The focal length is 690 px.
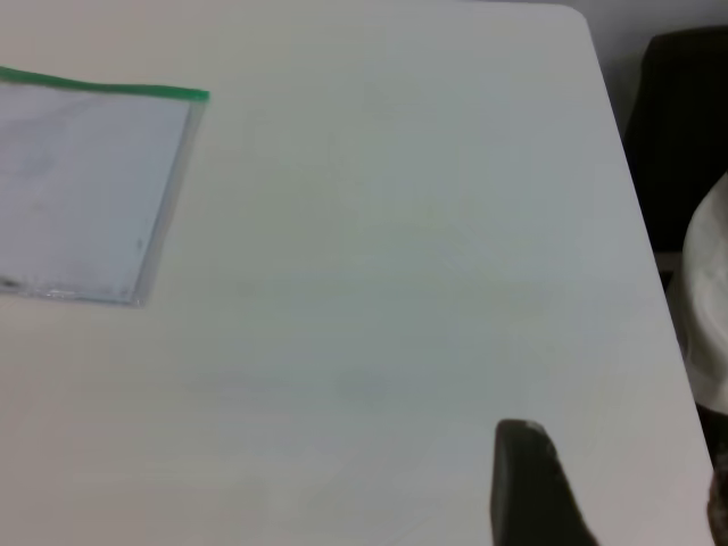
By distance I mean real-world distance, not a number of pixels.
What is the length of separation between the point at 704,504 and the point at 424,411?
19.6 cm

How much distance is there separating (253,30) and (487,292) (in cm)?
37.4

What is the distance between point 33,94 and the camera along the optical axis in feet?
2.12

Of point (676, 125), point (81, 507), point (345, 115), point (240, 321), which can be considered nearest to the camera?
point (81, 507)

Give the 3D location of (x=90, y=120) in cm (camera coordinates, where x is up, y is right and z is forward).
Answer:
(14.4, -24.2, 63.2)

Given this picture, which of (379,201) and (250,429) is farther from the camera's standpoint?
(379,201)

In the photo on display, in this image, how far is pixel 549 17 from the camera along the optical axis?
0.75m

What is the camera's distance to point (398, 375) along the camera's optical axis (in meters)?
0.51

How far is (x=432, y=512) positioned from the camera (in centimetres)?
45.7

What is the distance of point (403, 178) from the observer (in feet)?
2.01

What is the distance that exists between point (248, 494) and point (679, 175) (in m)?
0.75

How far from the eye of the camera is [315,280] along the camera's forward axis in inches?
21.68

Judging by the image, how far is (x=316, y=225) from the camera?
58.0 centimetres

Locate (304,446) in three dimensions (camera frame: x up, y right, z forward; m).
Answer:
(-0.115, -0.037, 0.477)

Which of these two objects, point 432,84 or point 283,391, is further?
point 432,84

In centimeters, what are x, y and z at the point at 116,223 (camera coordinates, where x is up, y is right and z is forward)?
(4.5, -19.8, 57.1)

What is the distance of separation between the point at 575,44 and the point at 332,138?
0.29m

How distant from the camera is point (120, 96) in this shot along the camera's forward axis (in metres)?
0.65

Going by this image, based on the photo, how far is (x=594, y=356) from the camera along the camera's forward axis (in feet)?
1.73

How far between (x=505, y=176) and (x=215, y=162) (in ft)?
0.85

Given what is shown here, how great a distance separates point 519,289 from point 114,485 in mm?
330

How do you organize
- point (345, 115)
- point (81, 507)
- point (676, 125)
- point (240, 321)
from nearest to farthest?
point (81, 507), point (240, 321), point (345, 115), point (676, 125)
